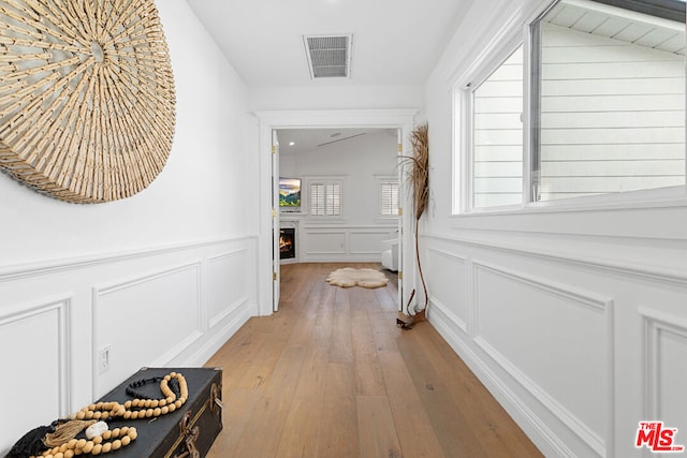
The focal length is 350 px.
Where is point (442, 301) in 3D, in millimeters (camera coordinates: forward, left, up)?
(3100, -872, -641)

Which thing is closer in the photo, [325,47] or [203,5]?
[203,5]

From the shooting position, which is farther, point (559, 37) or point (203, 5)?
point (203, 5)

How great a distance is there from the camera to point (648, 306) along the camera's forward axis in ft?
3.37

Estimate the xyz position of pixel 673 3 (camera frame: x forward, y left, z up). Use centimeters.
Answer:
(108, -101, 69)

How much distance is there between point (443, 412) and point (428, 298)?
1752mm

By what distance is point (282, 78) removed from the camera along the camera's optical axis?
3.52 metres

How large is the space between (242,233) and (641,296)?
3.08 m

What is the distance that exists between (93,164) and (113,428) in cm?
95

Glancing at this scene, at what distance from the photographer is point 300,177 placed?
27.9 feet

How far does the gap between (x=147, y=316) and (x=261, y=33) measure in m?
2.16

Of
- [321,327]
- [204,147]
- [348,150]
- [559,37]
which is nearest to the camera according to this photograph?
[559,37]

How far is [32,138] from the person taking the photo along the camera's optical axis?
107 cm

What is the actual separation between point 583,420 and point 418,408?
796 mm

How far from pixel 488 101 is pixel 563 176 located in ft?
3.66

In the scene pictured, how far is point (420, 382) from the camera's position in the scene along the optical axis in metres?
2.20

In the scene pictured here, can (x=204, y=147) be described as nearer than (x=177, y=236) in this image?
No

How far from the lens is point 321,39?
9.11 ft

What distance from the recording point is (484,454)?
152 cm

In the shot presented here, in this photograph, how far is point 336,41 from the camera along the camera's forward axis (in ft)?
9.27

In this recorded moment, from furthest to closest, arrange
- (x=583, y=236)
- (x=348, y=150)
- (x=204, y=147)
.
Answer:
(x=348, y=150)
(x=204, y=147)
(x=583, y=236)

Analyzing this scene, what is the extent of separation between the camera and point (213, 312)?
270 cm

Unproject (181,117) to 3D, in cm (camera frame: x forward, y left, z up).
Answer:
(219, 100, 69)
